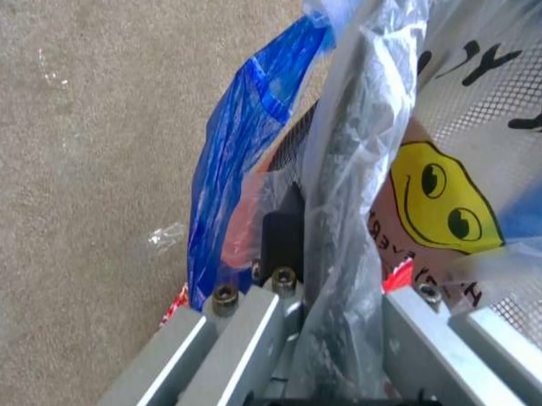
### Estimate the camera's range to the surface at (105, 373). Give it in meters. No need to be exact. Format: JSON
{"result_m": 0.35}

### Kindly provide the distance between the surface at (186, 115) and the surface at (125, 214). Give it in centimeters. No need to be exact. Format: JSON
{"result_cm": 14}

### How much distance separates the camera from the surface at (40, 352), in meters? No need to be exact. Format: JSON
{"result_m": 0.33}

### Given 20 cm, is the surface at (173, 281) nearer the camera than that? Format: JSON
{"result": false}

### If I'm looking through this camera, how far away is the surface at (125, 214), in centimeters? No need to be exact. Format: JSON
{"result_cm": 39}

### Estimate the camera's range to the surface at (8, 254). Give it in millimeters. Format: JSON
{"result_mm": 328}

